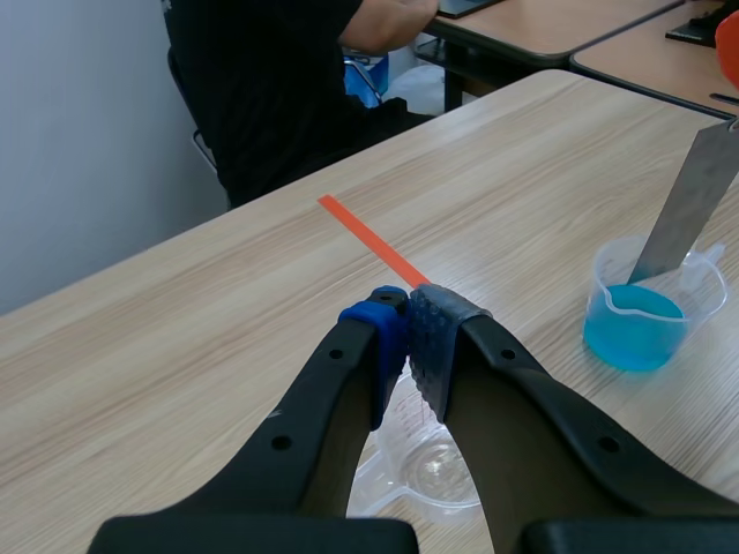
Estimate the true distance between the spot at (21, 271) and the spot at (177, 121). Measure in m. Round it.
approximately 0.48 metres

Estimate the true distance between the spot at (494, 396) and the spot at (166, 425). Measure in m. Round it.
approximately 0.40 metres

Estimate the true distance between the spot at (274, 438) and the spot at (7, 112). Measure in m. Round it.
approximately 0.87 metres

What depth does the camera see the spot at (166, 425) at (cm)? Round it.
approximately 40 centimetres

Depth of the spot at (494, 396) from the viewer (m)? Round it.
approximately 0.08 metres

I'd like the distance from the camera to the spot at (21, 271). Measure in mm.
approximately 716 millimetres

